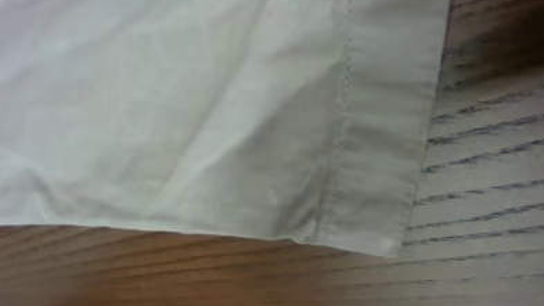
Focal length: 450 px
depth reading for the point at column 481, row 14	0.120 meters
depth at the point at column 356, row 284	0.179 meters
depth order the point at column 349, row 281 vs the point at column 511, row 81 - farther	the point at column 349, row 281
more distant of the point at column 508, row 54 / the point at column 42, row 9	the point at column 42, row 9
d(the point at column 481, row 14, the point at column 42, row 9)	0.147 meters
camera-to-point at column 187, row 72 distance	0.158 meters
